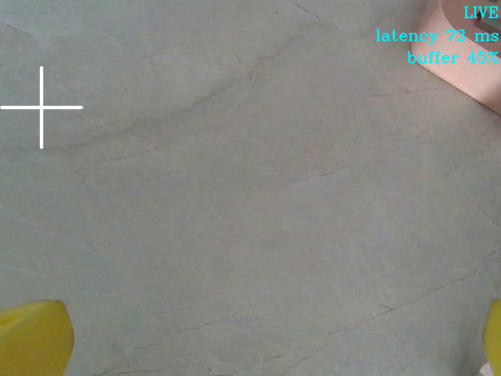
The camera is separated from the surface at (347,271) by 21.9 cm.
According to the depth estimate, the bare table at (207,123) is 22.7 cm from the camera.
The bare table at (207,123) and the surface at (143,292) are 9.3 cm apart.
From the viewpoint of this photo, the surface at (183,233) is 20.8 cm away.
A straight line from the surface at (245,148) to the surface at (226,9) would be 9.3 cm long.
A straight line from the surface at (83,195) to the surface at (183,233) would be 5.1 cm long.
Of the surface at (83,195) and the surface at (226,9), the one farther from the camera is the surface at (226,9).
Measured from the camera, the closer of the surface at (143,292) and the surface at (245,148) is the surface at (143,292).
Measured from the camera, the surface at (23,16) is 22.4 cm away.
